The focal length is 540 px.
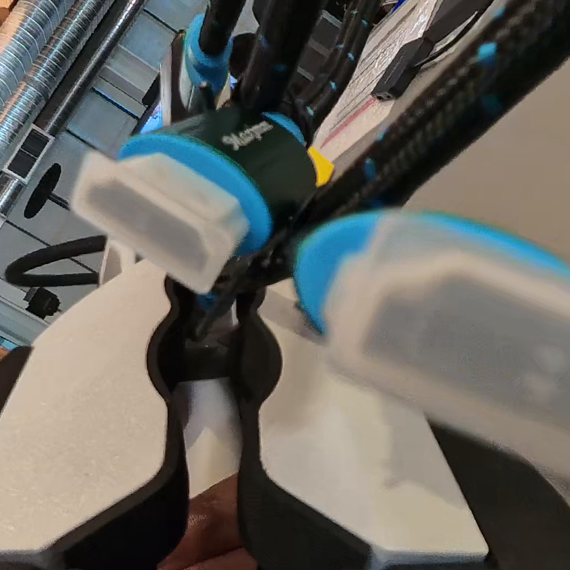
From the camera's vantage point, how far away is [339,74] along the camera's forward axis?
0.122 metres

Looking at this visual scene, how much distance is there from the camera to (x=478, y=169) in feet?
1.118

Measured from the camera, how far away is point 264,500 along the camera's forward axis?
7.0cm

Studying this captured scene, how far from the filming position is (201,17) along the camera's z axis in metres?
0.115
